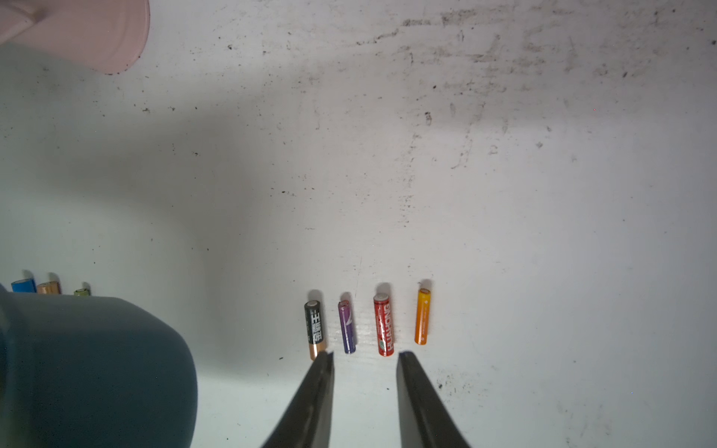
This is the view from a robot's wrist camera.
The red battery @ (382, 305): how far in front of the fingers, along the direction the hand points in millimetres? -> 93 millimetres
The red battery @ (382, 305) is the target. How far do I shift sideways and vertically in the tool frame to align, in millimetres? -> right: 17 millimetres / down: 60 millimetres
